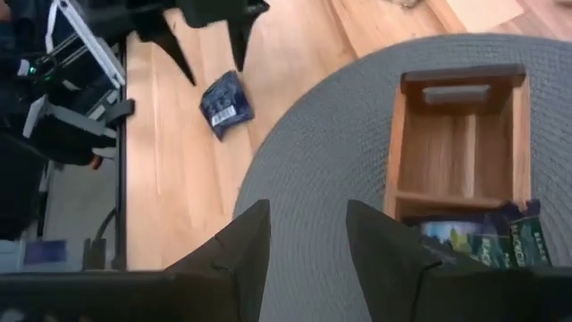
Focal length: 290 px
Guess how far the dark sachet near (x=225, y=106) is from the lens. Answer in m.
It's roughly 0.333 m from the lens.
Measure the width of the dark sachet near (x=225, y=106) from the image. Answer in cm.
Somewhere near 5.5 cm.
